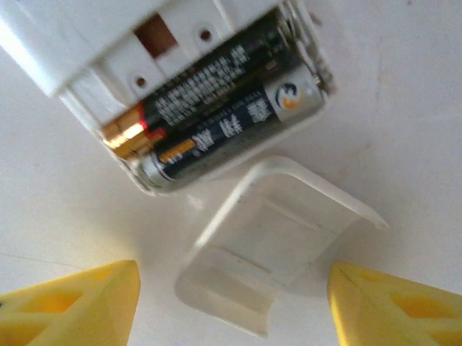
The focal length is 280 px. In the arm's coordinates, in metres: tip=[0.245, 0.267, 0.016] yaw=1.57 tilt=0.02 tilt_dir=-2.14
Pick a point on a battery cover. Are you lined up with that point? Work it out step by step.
Battery cover: at (283, 214)
Spot straight below the gripper: (233, 272)
Gap right in the image ~ 0.014 m
Gap up in the image ~ 0.024 m
Image right, in the arm's axes = (cos(yaw), sin(yaw)) = (cos(1.57), sin(1.57)) = (0.001, 1.000)
Image up, in the arm's axes = (-sin(yaw), cos(yaw)) = (-1.000, 0.001)
Move = gap right * image right + gap up * image up = 0.014 * (0.001, 1.000) + 0.024 * (-1.000, 0.001) = (-0.024, 0.014) m
New position = tip + move = (0.245, 0.267) + (-0.024, 0.014) = (0.221, 0.281) m
Distance to move = sqrt((-0.024)**2 + 0.014**2) = 0.028 m
Lined up (within 0.02 m)? 0.028 >= 0.02, so no
